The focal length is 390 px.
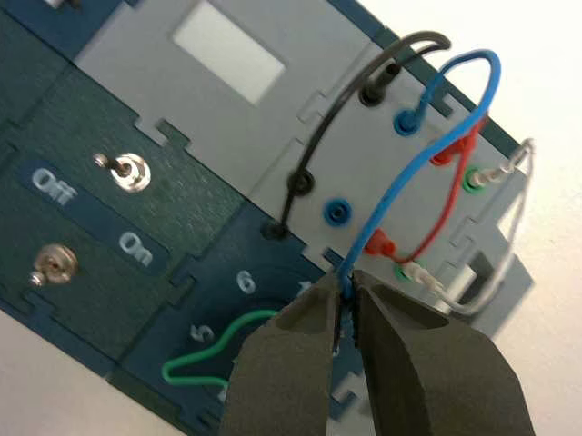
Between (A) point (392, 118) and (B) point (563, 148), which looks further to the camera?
(B) point (563, 148)

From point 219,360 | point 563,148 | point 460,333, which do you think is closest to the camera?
point 460,333

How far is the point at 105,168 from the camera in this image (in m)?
0.184

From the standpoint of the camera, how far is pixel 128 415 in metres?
0.279

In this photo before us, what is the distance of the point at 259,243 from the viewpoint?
0.189 meters

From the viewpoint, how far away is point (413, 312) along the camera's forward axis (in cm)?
9.6

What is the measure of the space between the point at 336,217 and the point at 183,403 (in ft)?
0.381

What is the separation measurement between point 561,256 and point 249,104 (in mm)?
265

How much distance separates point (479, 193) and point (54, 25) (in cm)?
21.6

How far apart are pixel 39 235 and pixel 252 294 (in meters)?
0.100

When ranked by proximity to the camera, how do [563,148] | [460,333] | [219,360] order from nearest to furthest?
1. [460,333]
2. [219,360]
3. [563,148]

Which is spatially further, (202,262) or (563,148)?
(563,148)

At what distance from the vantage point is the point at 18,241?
18.5 centimetres

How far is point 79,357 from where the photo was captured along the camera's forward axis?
0.623 feet

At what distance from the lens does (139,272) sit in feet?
0.616

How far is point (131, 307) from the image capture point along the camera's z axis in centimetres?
18.8

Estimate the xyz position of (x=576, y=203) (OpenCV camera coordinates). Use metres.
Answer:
(0.223, -0.011, 0.282)

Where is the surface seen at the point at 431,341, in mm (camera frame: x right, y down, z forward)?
(30, 26, 80)

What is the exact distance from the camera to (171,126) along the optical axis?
185 millimetres

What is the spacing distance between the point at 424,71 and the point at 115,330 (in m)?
0.196

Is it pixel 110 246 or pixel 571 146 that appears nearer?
pixel 110 246

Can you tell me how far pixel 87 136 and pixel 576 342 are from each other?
362 mm

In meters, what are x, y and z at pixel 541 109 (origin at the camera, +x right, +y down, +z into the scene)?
(0.191, -0.083, 0.277)
